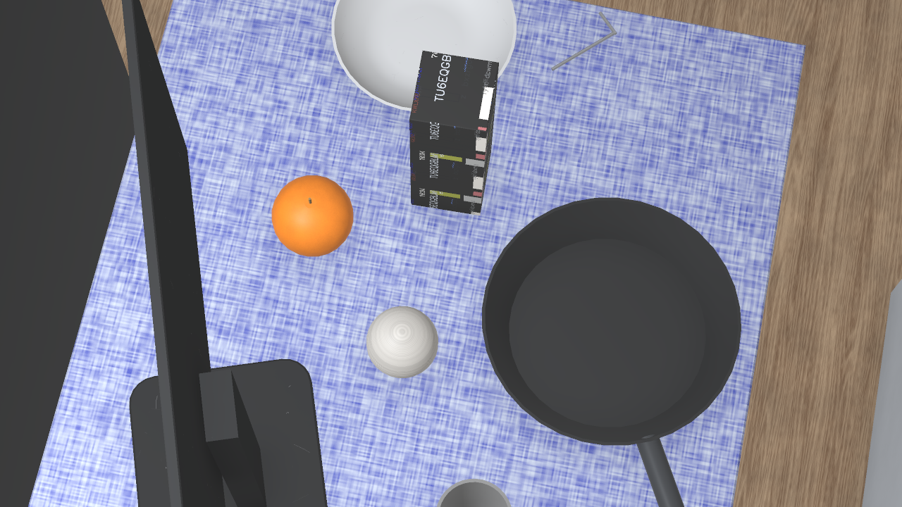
distance camera to the bowl at (x=410, y=28): 184 cm
the hex key at (x=590, y=46)/the box at (x=452, y=132) farther from lens: the hex key
spatial distance the bowl at (x=410, y=28) to the ball at (x=402, y=341): 35 cm
the ball at (x=402, y=341) camera range: 167 cm
nearest to cam (pixel (x=633, y=303)|pixel (x=154, y=187)): pixel (x=154, y=187)
